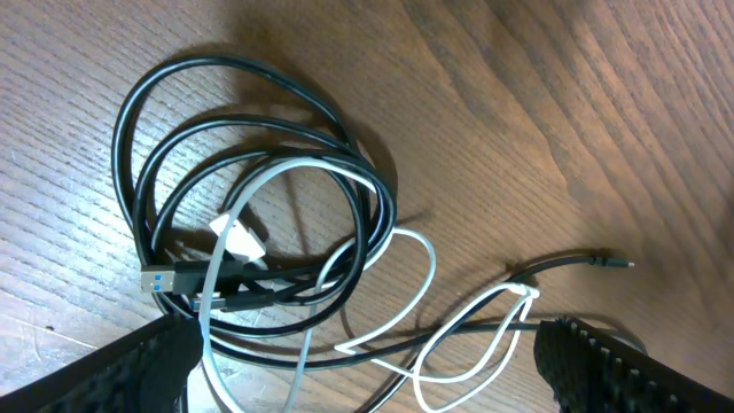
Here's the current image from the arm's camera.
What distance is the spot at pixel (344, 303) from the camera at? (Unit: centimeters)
20.1 centimetres
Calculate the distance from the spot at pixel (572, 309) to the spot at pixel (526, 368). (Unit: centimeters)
5.3 centimetres
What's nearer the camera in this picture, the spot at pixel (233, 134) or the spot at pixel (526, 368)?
The spot at pixel (233, 134)
